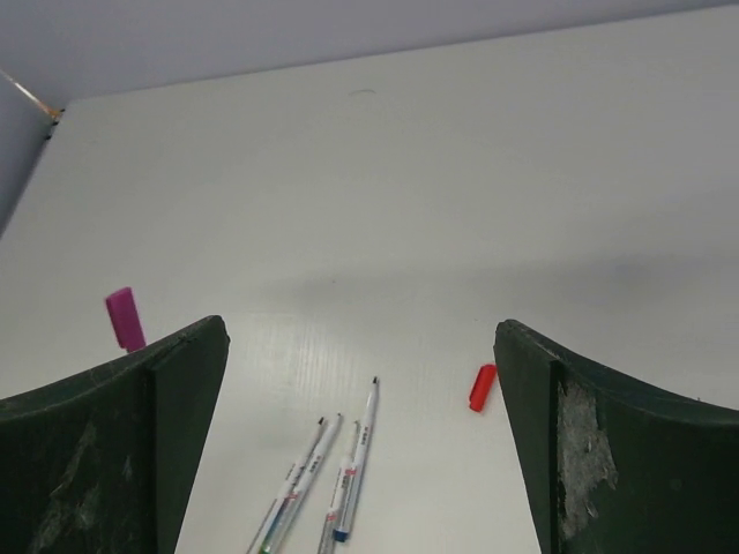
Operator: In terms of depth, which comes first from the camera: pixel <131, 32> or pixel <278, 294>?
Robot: Pixel <278, 294>
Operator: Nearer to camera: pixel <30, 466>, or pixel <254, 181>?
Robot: Pixel <30, 466>
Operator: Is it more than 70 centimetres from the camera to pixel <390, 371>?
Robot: No
